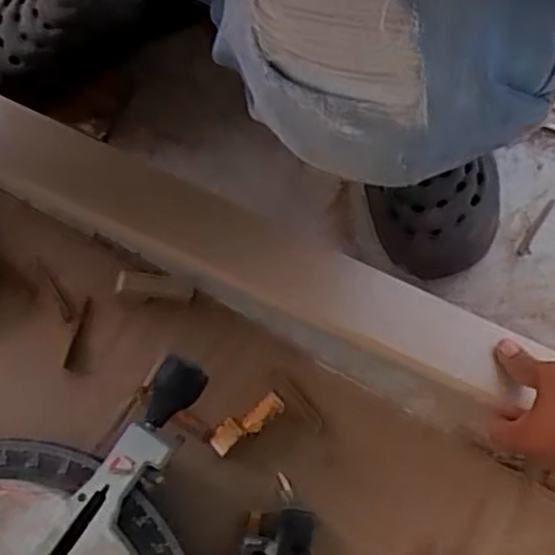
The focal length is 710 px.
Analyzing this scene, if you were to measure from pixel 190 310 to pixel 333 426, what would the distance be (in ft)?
0.541

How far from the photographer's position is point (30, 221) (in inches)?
25.47

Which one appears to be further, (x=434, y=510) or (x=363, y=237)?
(x=363, y=237)

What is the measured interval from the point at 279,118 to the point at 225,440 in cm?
40.0

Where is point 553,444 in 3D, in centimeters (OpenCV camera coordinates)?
(19.2, 11.6, 48.5)

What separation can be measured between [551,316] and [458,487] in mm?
180

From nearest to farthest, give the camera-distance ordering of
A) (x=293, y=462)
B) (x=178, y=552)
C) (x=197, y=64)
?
(x=178, y=552) < (x=293, y=462) < (x=197, y=64)

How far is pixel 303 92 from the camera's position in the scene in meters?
0.238

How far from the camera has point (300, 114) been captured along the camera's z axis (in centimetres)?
24.9

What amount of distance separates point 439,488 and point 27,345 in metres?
0.378

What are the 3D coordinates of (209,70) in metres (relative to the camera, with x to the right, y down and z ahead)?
(-0.066, -0.202, 0.697)

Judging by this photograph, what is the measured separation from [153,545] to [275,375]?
0.170m

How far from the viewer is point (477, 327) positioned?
22.61 inches

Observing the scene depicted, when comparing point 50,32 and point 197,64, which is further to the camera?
point 197,64

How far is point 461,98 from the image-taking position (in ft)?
0.781

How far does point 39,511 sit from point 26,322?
173mm

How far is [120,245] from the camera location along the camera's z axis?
65.9 centimetres

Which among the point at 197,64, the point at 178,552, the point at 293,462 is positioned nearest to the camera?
the point at 178,552

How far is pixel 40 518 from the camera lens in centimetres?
53.1

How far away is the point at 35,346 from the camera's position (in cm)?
62.6

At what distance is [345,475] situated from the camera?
1.999 feet

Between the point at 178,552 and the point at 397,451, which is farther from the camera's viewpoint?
the point at 397,451

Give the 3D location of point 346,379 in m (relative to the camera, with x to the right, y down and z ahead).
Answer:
(0.062, 0.091, 0.624)
